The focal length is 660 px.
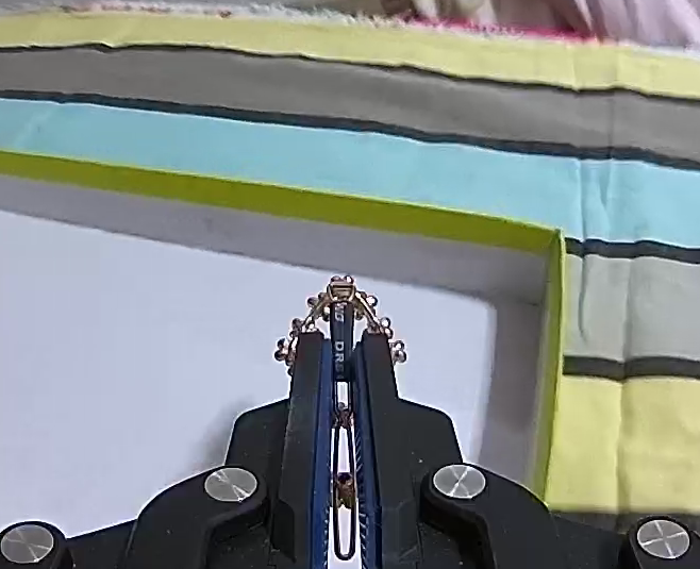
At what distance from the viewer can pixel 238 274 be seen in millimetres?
227

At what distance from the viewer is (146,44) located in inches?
13.53

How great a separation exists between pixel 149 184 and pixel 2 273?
0.241ft

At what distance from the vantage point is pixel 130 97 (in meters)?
0.310

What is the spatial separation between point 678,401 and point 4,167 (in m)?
0.263

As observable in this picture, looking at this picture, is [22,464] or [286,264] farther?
[286,264]

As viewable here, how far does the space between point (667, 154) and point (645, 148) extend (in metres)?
0.010

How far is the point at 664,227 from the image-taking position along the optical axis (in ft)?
0.736

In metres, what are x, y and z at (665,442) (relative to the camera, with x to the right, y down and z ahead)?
(0.090, 0.048, 0.170)

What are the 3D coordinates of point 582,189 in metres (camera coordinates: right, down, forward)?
(0.091, -0.035, 0.242)

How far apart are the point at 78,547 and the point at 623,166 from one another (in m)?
0.241

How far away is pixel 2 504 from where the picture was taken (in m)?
0.172

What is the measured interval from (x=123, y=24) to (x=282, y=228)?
0.232 meters

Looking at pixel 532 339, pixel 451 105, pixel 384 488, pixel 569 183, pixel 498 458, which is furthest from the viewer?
pixel 451 105

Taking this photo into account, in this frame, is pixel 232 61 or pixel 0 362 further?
pixel 232 61

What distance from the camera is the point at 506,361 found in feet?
0.644

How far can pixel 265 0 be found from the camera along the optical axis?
1251 millimetres

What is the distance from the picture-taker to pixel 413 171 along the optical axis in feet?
0.848

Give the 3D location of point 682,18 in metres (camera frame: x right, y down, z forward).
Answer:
(0.228, -0.172, 0.375)

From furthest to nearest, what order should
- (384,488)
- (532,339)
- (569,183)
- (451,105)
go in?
(451,105) → (569,183) → (532,339) → (384,488)

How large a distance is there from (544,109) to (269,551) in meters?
0.252

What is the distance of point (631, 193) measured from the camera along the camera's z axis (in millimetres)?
237

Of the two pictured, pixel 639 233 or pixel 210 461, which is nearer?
pixel 210 461
